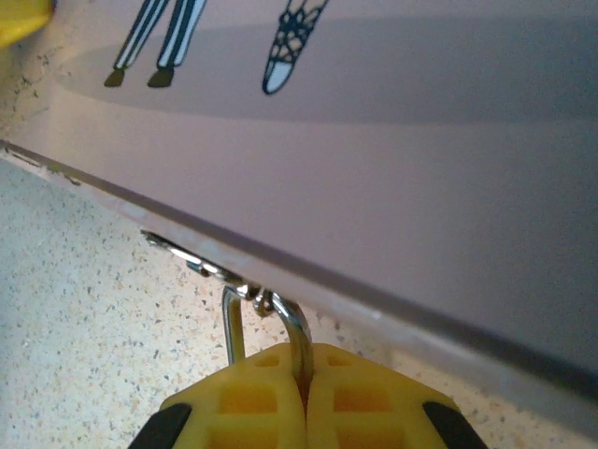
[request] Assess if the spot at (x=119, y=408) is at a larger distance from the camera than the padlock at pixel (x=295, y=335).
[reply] yes
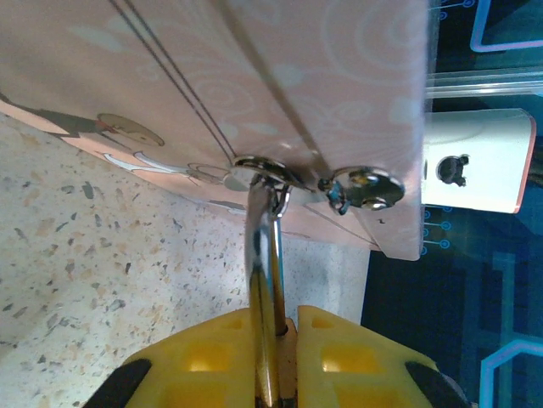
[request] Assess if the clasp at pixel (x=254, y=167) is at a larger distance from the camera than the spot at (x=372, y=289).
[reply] no
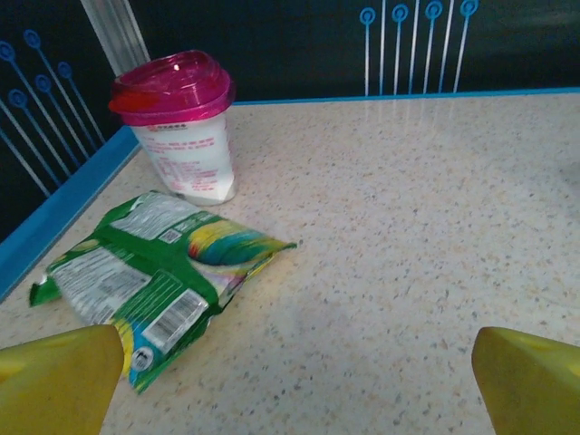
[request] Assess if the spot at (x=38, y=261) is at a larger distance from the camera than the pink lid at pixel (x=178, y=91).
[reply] yes
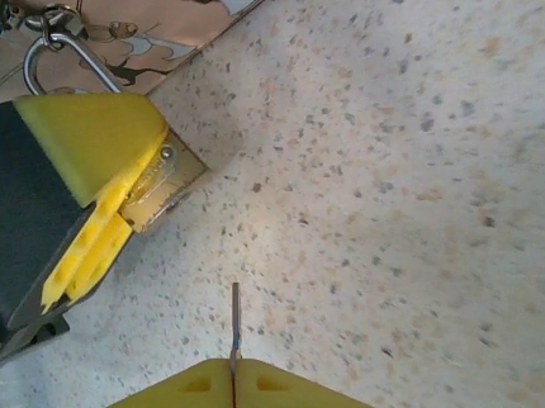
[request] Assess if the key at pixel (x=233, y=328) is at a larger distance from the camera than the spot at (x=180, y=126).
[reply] no
